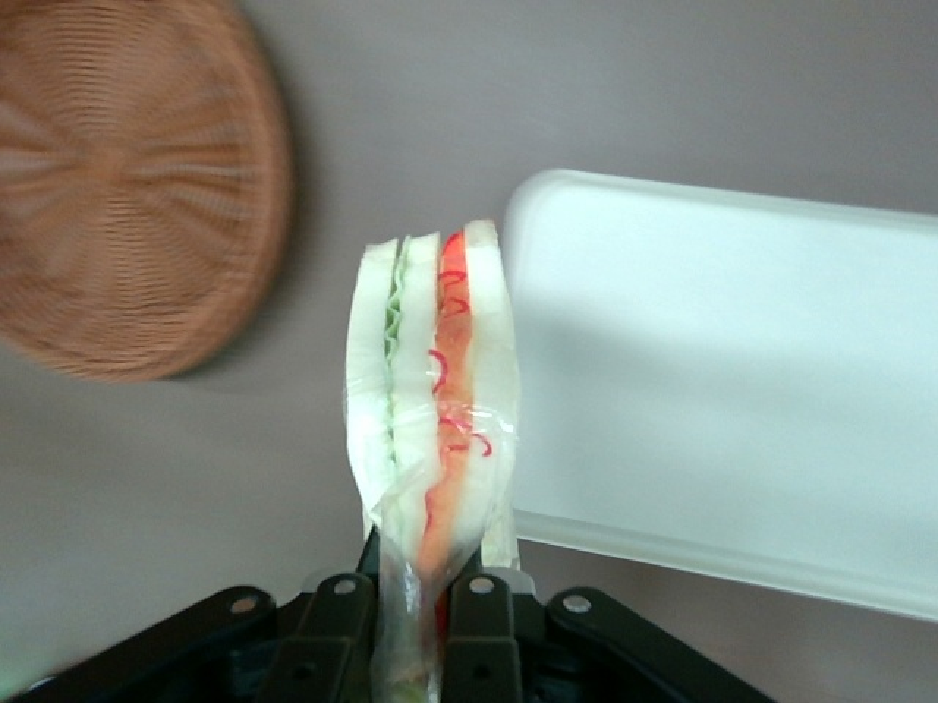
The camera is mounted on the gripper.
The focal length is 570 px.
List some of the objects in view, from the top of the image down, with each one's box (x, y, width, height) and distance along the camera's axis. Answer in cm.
brown wicker basket: [0, 0, 292, 381], 39.5 cm
white plastic tray: [504, 171, 434, 449], 37.9 cm

